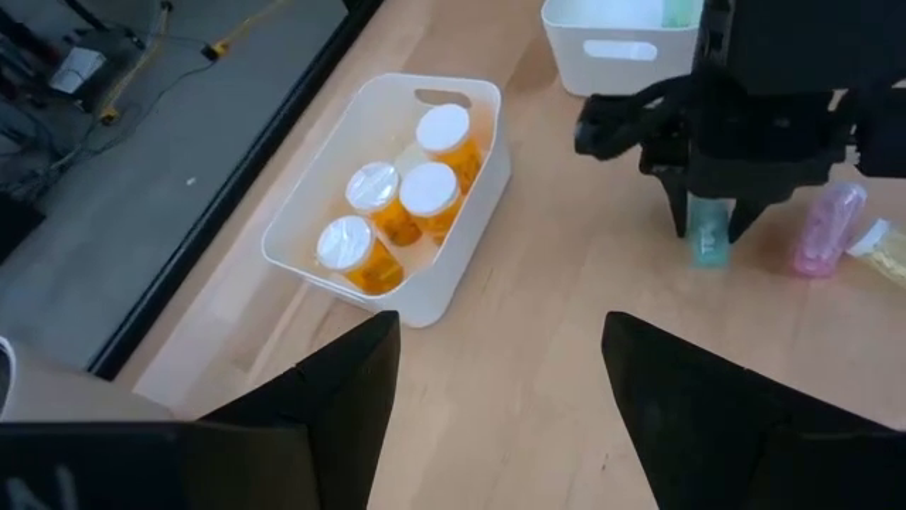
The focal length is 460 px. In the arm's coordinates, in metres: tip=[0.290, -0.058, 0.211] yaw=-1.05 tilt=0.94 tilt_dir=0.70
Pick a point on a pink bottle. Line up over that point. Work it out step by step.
Pink bottle: pixel (838, 206)
Going straight down, the gripper lands at: (560, 474)
Gap right in the picture ~ 0.201 m
Gap up in the picture ~ 0.148 m
Picture right, in the arm's axes = (cos(yaw), sin(yaw)) = (cos(-1.05), sin(-1.05)) = (0.498, -0.867)
Picture up, in the arm's axes = (-sin(yaw), cos(yaw)) = (0.867, 0.498)
Move = gap right * picture right + gap up * picture up = 0.201 * (0.498, -0.867) + 0.148 * (0.867, 0.498) = (0.228, -0.101) m
Goal = tip + move = (0.290, -0.058) + (0.228, -0.101) = (0.518, -0.159) m
Distance to move = sqrt(0.228**2 + (-0.101)**2) = 0.249 m
Already lined up (within 0.02 m)? 0.249 >= 0.02, so no
